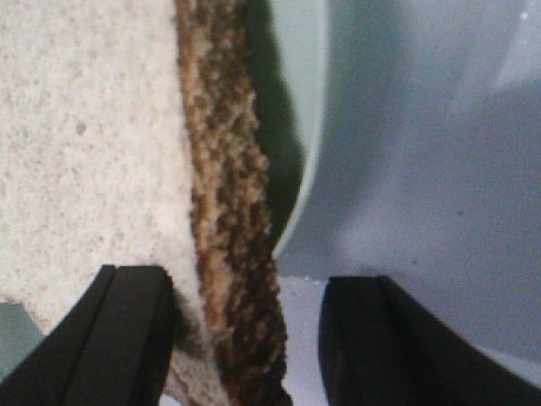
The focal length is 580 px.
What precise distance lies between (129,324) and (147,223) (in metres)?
0.03

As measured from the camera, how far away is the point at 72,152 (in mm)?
132

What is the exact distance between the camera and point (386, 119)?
107mm

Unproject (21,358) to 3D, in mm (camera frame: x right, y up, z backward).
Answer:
(-99, -62, -233)

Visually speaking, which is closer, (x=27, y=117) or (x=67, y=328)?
(x=67, y=328)

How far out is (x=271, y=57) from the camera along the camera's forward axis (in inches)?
4.35

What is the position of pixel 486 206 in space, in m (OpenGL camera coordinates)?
(0.038, -0.001, -0.103)

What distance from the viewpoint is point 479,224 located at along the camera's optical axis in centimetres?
10.6

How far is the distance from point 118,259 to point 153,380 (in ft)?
0.13

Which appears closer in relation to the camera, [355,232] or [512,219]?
[512,219]

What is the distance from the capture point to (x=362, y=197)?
11.9 cm

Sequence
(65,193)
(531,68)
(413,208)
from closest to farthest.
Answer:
(531,68), (413,208), (65,193)

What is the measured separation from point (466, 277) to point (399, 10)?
5.2 cm

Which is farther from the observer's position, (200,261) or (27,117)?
(27,117)

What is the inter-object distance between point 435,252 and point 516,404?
0.141 feet

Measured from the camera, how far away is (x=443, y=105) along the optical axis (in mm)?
98

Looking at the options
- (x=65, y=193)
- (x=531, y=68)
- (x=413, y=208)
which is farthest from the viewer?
(x=65, y=193)

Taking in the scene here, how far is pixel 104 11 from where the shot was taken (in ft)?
0.35

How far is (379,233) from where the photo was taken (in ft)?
0.40

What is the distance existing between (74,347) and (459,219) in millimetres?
70

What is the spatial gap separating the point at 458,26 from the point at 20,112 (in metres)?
0.11

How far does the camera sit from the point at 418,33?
9.5 cm

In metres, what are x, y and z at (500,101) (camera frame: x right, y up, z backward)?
(0.036, 0.016, -0.092)
